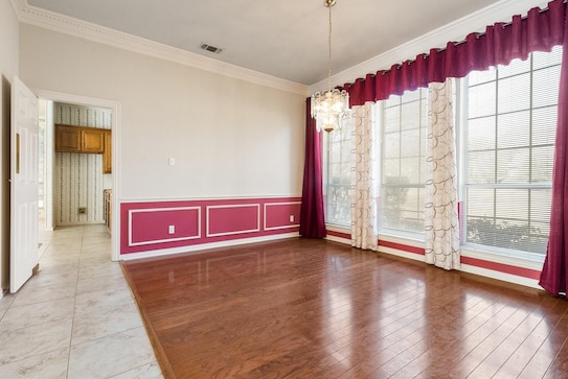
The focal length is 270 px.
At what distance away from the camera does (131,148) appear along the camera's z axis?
11.9 ft

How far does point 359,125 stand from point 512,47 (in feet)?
6.55

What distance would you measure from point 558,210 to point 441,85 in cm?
184

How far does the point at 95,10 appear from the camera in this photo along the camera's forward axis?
2.99m

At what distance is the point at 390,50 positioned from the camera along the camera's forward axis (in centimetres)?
414

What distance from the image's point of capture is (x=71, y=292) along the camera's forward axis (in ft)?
8.36

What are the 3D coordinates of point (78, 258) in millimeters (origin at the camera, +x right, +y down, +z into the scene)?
(-2877, 964, 3660)

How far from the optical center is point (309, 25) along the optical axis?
3.43 metres

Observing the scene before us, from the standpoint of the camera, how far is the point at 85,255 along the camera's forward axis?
3819mm

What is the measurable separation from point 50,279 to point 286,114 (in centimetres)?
437

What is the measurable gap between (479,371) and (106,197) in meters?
7.18

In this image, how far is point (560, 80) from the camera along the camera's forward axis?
9.07 feet

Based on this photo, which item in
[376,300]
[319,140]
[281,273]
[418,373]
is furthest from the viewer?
[319,140]

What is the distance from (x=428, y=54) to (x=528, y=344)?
341cm

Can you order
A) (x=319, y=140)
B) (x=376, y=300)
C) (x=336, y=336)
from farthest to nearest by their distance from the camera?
(x=319, y=140), (x=376, y=300), (x=336, y=336)

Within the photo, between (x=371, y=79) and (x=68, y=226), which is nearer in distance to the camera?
(x=371, y=79)

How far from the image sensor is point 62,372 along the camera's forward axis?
59.5 inches

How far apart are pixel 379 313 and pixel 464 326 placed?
0.62m

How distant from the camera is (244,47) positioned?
393 centimetres

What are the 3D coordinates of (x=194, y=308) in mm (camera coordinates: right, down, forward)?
(-796, 1042, 2366)

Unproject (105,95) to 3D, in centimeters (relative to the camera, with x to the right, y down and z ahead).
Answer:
(-237, -125, 345)

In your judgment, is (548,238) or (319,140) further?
(319,140)

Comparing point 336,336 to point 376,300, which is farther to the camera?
point 376,300
